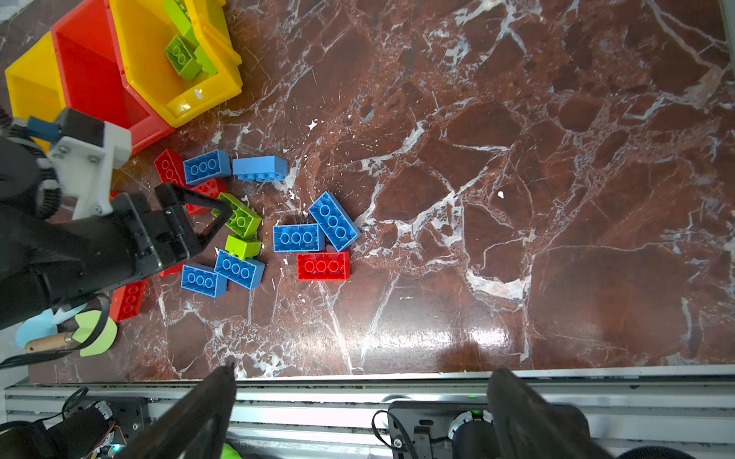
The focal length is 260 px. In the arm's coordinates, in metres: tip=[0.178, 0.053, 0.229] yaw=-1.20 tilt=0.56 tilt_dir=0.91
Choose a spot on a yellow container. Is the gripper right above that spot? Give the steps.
Yellow container: at (177, 98)
Where the gripper would land: (412, 276)
Error right in the picture ≈ -0.304 m
Error up in the picture ≈ 0.219 m
Picture right, in the arm's axes = (cos(yaw), sin(yaw)) = (cos(-1.20), sin(-1.20)) = (0.362, -0.932)
Picture up, in the arm's axes = (-sin(yaw), cos(yaw)) = (0.932, 0.362)
Move = error right × picture right + error up × picture up = -0.304 × (0.362, -0.932) + 0.219 × (0.932, 0.362) = (0.094, 0.363) m
Target = tip + move = (0.178, 0.053) + (0.094, 0.363) = (0.272, 0.416) m
Length of the move = √(0.094² + 0.363²) = 0.375 m
Lined up (within 0.02 m)? 0.375 ≥ 0.02, so no
